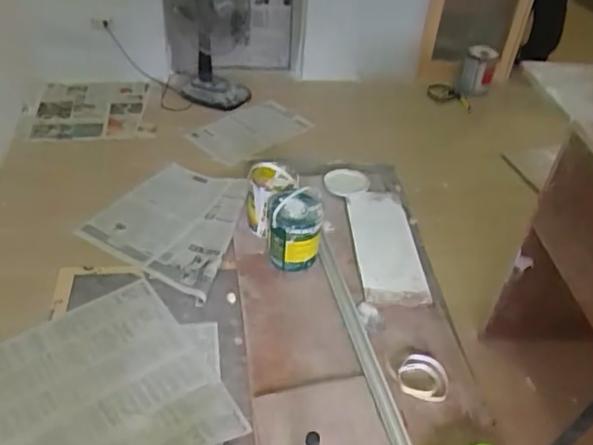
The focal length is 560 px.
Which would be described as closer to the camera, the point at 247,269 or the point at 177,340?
the point at 177,340

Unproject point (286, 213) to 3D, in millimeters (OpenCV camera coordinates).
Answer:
(-34, -29, 1812)

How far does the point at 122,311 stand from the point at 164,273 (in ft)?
0.67

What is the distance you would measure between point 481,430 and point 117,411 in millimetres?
977

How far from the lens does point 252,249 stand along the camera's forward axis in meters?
2.05

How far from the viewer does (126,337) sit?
1729mm

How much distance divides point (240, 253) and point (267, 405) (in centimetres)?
68.9

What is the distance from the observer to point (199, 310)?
5.858 ft

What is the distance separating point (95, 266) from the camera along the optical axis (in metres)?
1.93

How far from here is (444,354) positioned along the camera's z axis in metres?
1.74

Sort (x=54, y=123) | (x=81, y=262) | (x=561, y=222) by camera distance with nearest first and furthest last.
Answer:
(x=561, y=222) → (x=81, y=262) → (x=54, y=123)

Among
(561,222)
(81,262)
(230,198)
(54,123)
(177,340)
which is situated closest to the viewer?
(561,222)

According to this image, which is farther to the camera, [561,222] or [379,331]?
[379,331]

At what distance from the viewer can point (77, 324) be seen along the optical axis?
174.2 centimetres

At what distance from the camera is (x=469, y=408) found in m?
1.55

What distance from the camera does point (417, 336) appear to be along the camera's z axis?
179.5 cm

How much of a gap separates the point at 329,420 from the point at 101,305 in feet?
2.72

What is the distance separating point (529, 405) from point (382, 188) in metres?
1.01

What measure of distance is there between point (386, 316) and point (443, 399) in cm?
37.2

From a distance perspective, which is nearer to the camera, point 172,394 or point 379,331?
point 172,394

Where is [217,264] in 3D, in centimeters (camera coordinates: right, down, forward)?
(-27.0, 14.4, 190.1)

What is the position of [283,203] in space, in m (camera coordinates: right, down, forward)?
(-0.043, -0.065, 1.865)

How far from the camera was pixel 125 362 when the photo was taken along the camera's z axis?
1663mm
